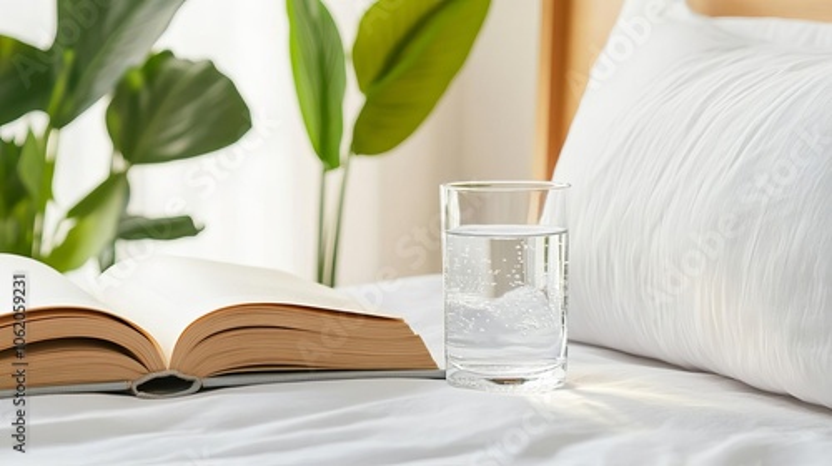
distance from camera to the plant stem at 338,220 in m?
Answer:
1.97
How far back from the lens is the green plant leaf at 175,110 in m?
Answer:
1.80
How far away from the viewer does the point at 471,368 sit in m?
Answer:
1.24
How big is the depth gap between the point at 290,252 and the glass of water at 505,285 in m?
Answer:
0.98
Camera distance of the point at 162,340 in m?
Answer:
1.25
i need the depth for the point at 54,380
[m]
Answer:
1.23
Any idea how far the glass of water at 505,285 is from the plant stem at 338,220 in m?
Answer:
0.75
